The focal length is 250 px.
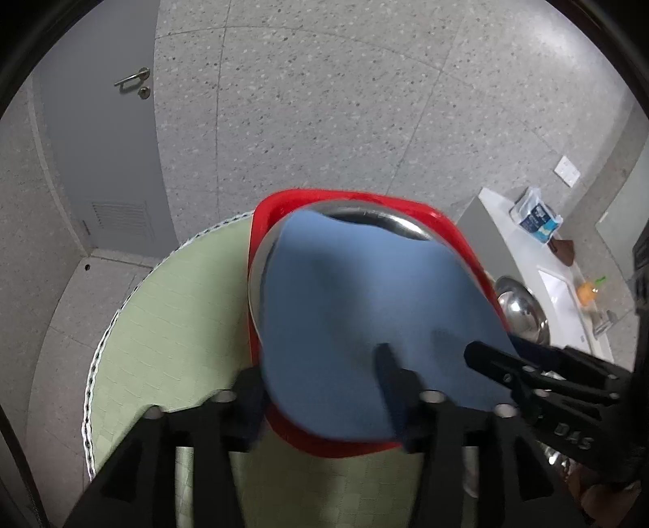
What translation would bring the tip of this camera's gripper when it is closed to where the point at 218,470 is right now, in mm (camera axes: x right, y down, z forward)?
(-26, 10, -84)

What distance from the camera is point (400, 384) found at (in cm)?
8.4

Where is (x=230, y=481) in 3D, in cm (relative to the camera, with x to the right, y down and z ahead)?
(-2.2, 4.6, 4.4)

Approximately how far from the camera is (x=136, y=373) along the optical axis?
0.20 metres

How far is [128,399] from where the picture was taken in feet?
0.58

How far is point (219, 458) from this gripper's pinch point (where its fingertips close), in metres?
0.09

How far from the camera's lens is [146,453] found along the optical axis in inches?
1.84

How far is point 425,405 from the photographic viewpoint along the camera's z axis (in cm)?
7.0

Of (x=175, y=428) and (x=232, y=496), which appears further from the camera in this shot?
(x=175, y=428)

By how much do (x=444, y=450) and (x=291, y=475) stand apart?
0.20 meters

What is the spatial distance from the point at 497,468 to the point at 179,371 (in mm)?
256

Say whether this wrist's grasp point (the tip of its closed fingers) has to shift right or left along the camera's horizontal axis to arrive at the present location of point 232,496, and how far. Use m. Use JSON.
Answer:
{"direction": "left", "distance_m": 0.021}

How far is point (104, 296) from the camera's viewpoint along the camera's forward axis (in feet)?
3.35

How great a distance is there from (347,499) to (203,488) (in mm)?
214

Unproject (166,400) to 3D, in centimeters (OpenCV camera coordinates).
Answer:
(-15.1, 11.0, 19.3)

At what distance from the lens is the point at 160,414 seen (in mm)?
64

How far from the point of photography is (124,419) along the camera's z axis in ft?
0.54

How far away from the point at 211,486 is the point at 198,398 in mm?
197

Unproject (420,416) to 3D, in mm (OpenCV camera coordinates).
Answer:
(30, 41, 69)

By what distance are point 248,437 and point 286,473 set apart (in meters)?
0.18

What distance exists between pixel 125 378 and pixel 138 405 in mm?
31

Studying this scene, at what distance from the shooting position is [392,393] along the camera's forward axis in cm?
8.1
